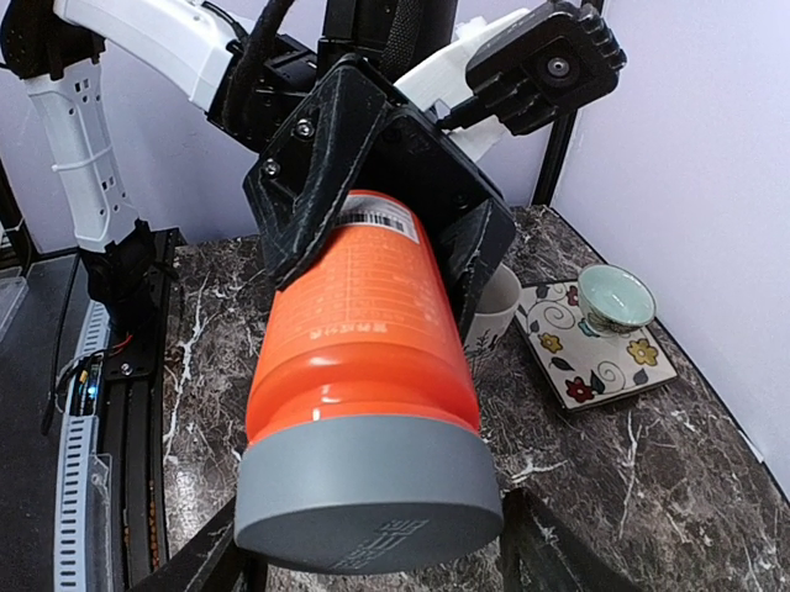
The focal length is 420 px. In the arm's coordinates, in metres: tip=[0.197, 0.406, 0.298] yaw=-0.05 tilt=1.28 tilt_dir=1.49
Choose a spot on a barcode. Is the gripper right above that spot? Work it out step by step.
Barcode: at (352, 216)
Where the gripper would land: (385, 511)
Error right in the picture ≈ -0.014 m
Error up in the picture ≈ 0.070 m
Picture right, in the arm's axes = (cos(yaw), sin(yaw)) = (cos(-0.05), sin(-0.05)) = (0.999, -0.050)
Picture up, in the arm's axes = (-sin(yaw), cos(yaw)) = (0.050, 0.999)
Move = error right · picture right + error up · picture up = -0.014 · (0.999, -0.050) + 0.070 · (0.050, 0.999) = (-0.010, 0.071) m
Goal = tip + move = (0.197, 0.406) + (-0.010, 0.071) = (0.187, 0.477) m
Length of the move = √((-0.010)² + 0.071²) = 0.072 m
Lined up (within 0.02 m)? 0.072 ≥ 0.02, so no
